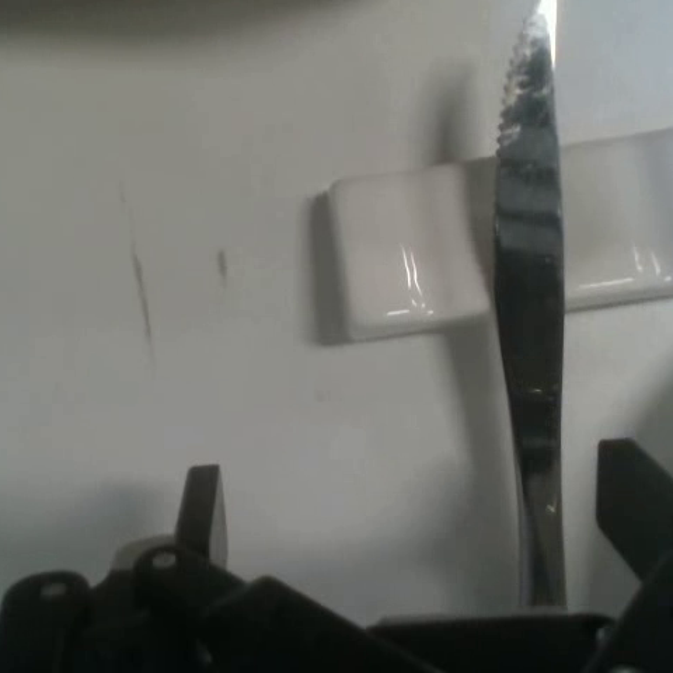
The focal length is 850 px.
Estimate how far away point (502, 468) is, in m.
0.232
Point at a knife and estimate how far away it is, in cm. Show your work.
Pixel: (529, 300)
Edges: (495, 303), (562, 302)
Size in the image = sqrt((562 - 495)^2 + (303 - 302)^2) = 67 px
Physical size ≈ 1.6 cm
Distance from the camera = focal length * physical size / size in the image = 850 * 1.6 / 67 = 20.3 cm
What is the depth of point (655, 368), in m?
0.232
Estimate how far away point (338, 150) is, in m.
0.241
